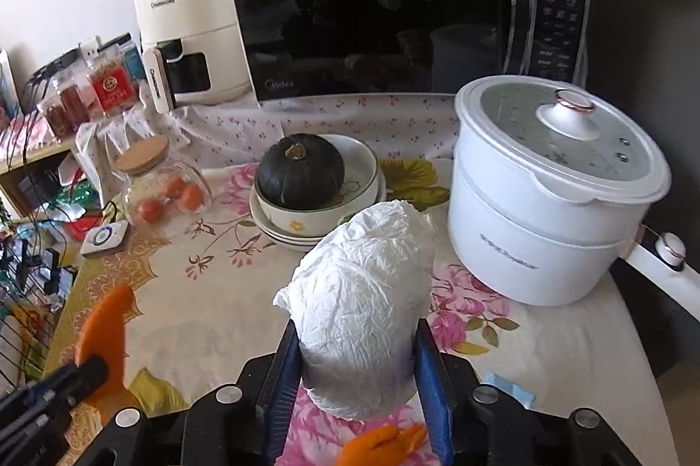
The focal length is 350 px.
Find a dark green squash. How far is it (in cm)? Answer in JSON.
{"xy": [302, 171], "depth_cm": 37.6}
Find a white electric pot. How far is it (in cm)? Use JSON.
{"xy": [557, 178], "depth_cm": 22.5}
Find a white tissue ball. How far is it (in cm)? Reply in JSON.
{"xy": [358, 295], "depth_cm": 10.4}
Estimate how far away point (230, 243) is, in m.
0.448
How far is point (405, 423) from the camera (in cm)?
28.5
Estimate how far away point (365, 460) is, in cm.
24.4
